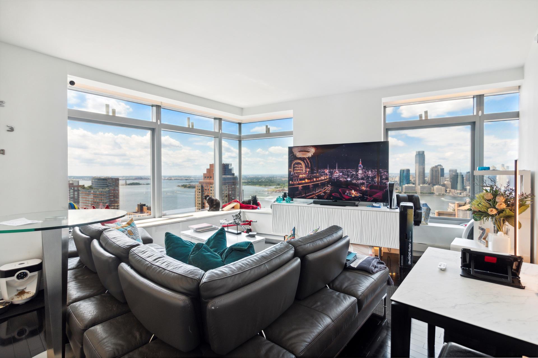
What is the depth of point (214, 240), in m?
2.10
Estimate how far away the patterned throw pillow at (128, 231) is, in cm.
276.6
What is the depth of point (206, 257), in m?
1.70
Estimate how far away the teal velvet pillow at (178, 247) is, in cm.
194.5
